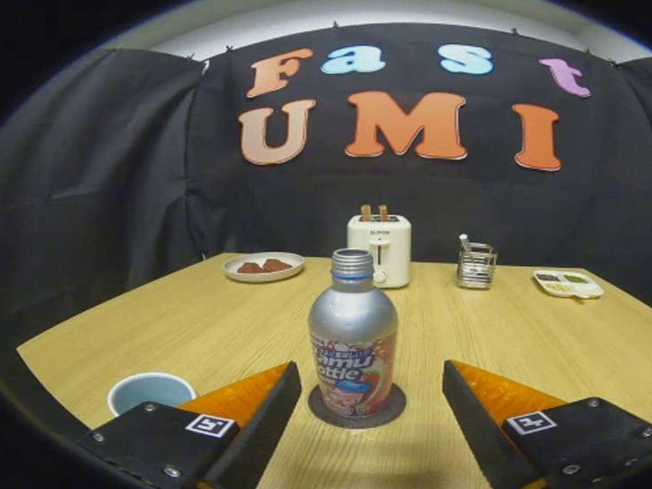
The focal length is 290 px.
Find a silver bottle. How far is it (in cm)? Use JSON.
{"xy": [352, 346], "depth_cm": 19.3}
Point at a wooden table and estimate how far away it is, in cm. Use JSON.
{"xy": [566, 344], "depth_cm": 33.7}
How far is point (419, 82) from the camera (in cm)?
64.6
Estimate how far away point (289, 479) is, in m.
0.16
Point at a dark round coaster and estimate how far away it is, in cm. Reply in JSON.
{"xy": [359, 420], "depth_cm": 23.8}
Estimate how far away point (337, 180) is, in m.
0.79
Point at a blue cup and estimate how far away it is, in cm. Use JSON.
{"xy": [149, 392], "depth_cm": 16.1}
